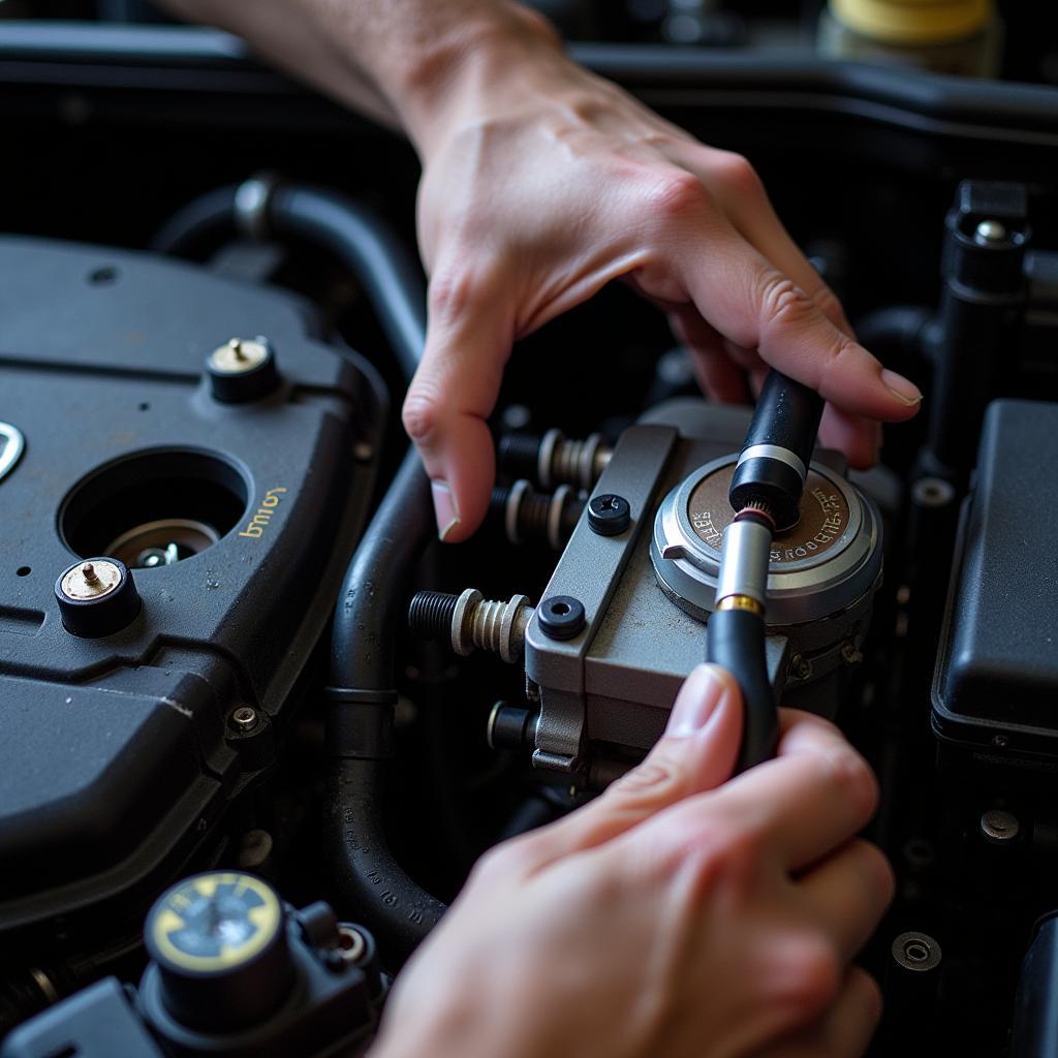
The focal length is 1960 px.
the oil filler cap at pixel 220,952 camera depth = 23.8 in
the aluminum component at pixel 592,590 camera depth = 27.8 in
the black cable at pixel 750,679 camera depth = 25.2 in
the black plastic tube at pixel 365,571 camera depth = 29.9 in
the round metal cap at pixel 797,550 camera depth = 27.8 in
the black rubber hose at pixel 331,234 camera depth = 39.1 in
